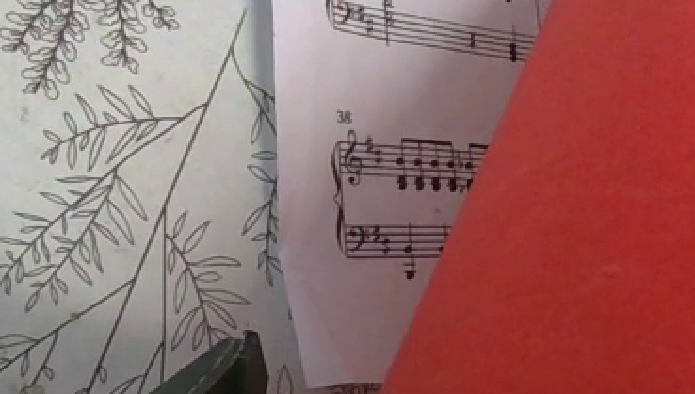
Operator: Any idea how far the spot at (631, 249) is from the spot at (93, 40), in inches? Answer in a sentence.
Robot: The vector from the spot at (631, 249) to the spot at (93, 40) has a length of 4.6 inches.
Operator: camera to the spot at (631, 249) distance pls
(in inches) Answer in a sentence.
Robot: From where the picture was taken, the spot at (631, 249) is about 3.8 inches away.
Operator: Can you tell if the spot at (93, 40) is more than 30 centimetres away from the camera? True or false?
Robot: false
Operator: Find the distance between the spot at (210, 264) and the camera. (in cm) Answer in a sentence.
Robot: The spot at (210, 264) sits 16.9 centimetres from the camera.
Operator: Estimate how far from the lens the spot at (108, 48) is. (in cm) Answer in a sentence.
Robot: The spot at (108, 48) sits 16.8 centimetres from the camera.
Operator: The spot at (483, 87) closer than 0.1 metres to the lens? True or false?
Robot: false
